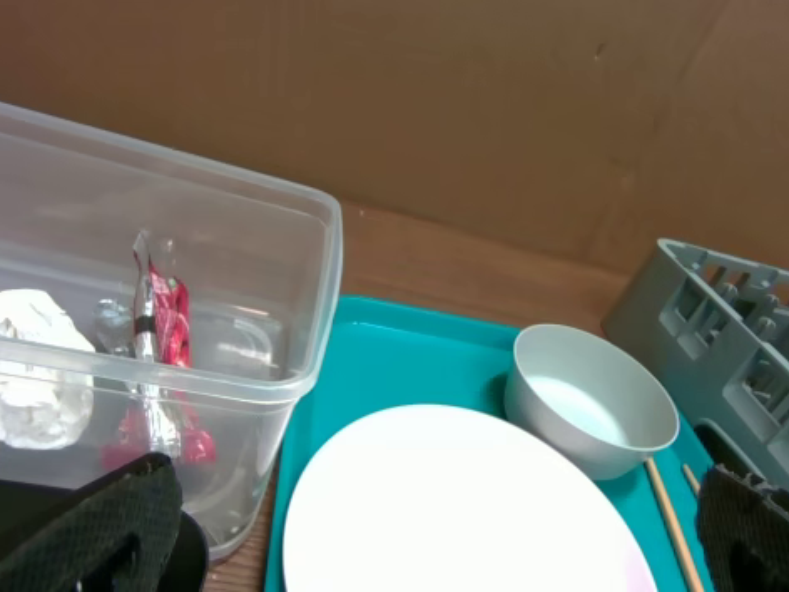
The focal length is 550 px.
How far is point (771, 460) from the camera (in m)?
0.360
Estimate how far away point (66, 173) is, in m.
0.305
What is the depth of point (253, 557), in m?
0.243
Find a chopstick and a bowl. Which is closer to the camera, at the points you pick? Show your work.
Chopstick: at (686, 564), depth ≈ 31.4 cm
Bowl: at (585, 398), depth ≈ 41.2 cm
Compare the depths: 31.4 < 41.2
Closer to the camera: chopstick
